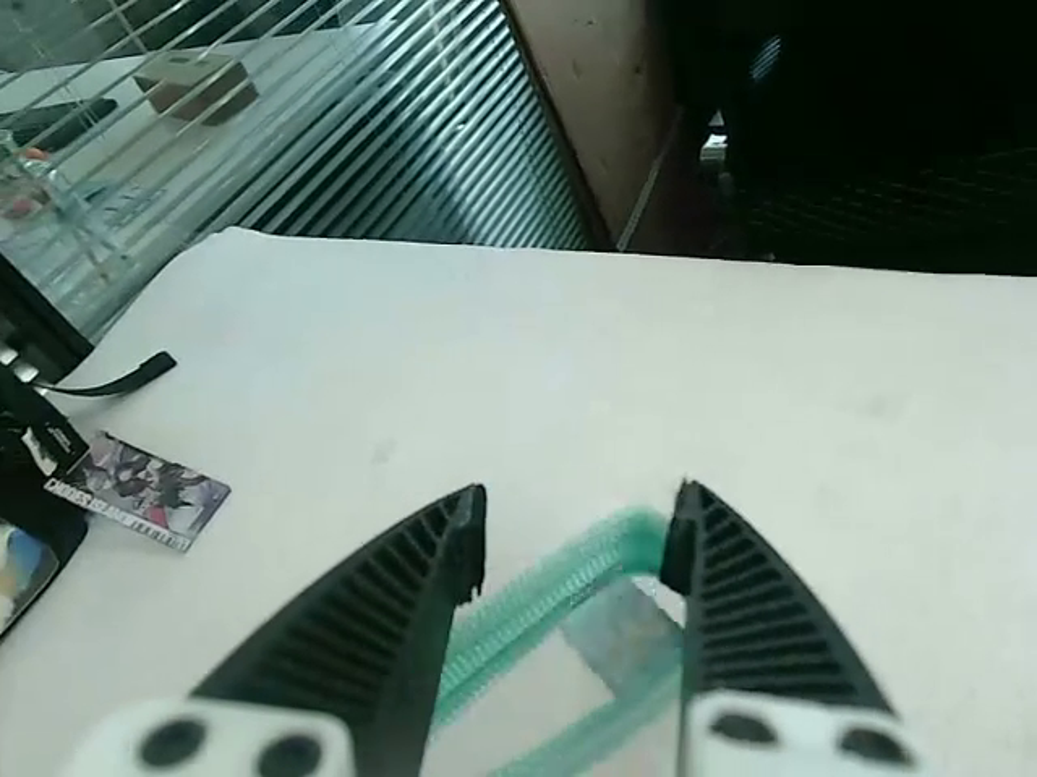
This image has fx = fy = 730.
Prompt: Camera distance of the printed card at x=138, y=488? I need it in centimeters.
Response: ~47.5 cm.

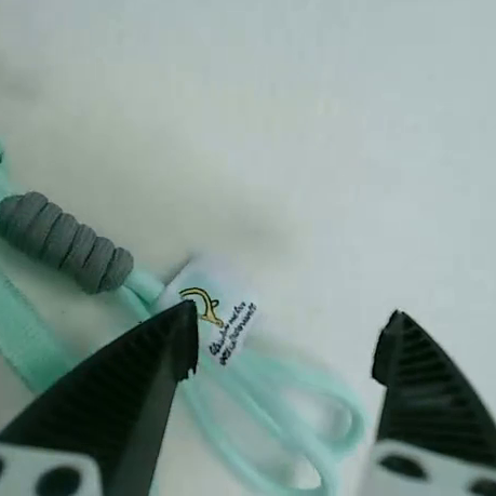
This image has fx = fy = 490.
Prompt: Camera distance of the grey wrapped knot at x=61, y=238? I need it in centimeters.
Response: ~15.4 cm.

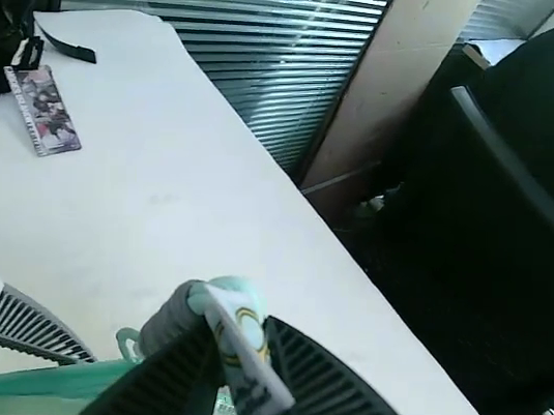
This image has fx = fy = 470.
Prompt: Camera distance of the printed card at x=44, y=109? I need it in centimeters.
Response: ~50.1 cm.

